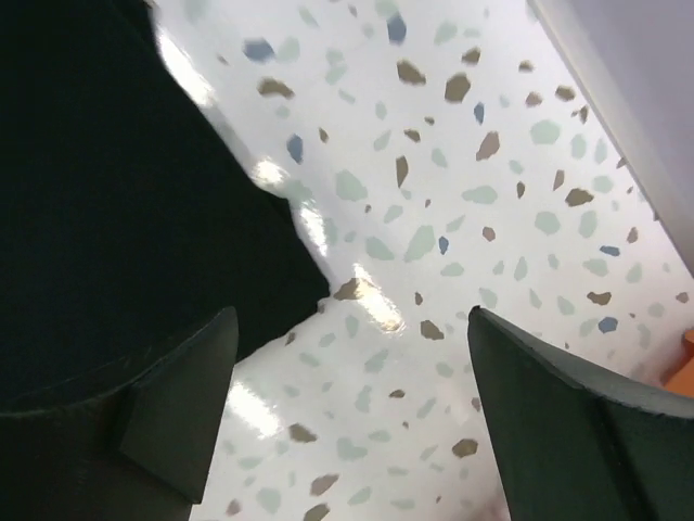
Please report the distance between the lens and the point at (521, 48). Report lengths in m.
0.265 m
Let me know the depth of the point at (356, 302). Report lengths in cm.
26.9 cm
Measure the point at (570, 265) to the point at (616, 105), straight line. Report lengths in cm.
11.0 cm
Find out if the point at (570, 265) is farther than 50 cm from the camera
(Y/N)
N
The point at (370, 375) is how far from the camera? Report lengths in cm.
27.8 cm
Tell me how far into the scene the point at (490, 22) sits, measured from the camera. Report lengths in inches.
10.2 in
